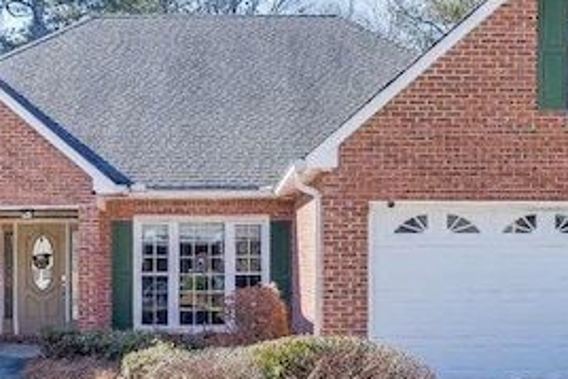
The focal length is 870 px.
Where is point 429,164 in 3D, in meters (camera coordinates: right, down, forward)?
(1.90, -0.32, 11.49)

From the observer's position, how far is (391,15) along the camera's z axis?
30887 millimetres

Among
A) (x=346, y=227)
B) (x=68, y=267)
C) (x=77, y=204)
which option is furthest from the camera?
(x=68, y=267)

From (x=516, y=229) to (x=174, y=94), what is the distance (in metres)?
8.11

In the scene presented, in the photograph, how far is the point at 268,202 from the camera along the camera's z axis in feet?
49.0

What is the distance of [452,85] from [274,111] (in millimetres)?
5698

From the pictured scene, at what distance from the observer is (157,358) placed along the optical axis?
10226 mm

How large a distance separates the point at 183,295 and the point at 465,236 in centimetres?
554

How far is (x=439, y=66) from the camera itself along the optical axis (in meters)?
11.6

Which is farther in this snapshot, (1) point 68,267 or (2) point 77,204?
(1) point 68,267

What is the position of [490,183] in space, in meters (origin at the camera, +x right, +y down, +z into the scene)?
(2.71, -0.07, 11.49)

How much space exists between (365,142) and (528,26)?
262 centimetres

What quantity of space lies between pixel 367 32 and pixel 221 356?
12183 millimetres

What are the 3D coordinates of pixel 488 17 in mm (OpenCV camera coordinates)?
(2686, -2244, 11638)

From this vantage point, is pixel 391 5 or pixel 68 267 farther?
pixel 391 5

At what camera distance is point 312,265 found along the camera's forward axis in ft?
39.8

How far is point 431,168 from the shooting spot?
452 inches

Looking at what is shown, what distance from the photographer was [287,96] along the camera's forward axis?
1718cm

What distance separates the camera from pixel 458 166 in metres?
11.5

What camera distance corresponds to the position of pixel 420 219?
1167 centimetres

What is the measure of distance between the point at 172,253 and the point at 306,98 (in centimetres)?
423

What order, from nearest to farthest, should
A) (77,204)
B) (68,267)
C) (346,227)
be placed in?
(346,227) < (77,204) < (68,267)
